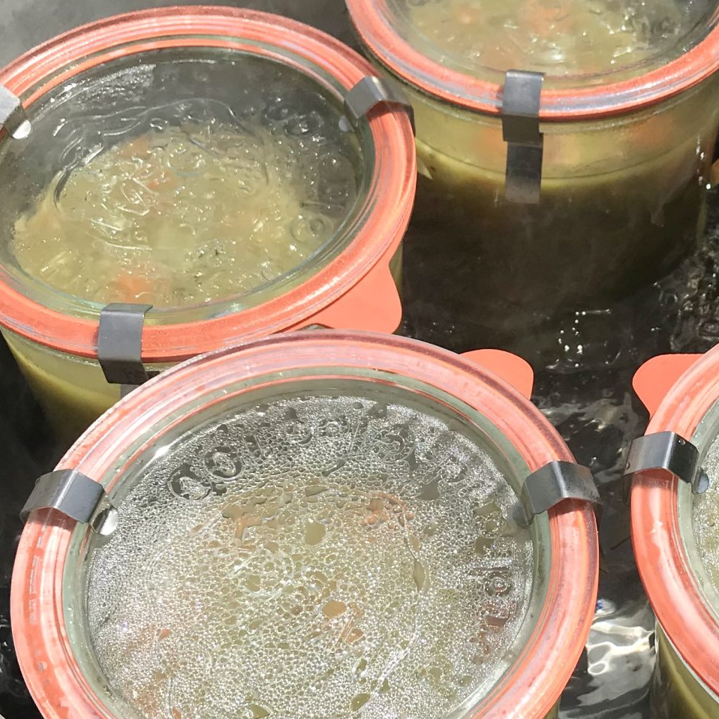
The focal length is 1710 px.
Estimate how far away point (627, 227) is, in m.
0.44
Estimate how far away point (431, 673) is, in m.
0.33
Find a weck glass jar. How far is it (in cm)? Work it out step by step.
Location: (318, 606)
Opposite edges: (35, 491), (554, 704)
Apparent size = sqrt((554 - 35)**2 + (704 - 491)**2) = 561 px
Real size ~ 11.1 cm
Depth = focal length * real size / apparent size = 1710 * 11.1 / 561 = 33.8 cm
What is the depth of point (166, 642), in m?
0.33
